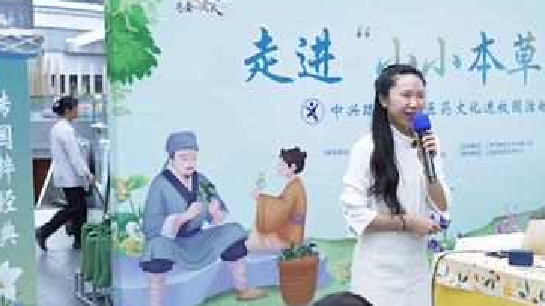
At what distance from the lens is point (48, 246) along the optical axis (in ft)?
31.3

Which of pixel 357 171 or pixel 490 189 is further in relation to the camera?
pixel 490 189

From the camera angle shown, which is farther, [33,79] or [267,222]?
[33,79]

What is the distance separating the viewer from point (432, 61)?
6.71 m

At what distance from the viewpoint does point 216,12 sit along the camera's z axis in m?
6.06

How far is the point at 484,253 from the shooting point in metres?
3.88

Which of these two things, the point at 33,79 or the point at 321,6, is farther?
the point at 33,79

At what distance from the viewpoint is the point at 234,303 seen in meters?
6.23

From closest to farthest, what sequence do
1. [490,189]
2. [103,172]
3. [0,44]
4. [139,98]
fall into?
[139,98] < [490,189] < [103,172] < [0,44]

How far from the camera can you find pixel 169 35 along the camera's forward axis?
592 cm

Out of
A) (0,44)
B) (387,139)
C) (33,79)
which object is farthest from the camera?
(0,44)

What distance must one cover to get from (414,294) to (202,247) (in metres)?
2.92

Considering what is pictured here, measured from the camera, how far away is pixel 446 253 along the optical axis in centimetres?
397

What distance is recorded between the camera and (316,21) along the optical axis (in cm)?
634

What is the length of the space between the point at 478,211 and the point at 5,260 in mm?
3264

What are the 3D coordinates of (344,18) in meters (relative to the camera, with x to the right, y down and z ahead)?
(0.48, -0.89, 6.42)

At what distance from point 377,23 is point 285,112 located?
909 millimetres

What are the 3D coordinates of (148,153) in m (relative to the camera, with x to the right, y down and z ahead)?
(-0.74, 0.00, 5.91)

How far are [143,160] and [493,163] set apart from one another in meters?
2.58

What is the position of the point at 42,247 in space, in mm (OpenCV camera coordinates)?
(-2111, 879, 9227)

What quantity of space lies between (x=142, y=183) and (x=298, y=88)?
3.90 feet

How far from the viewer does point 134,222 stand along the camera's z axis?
19.4 ft

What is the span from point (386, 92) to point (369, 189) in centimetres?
34
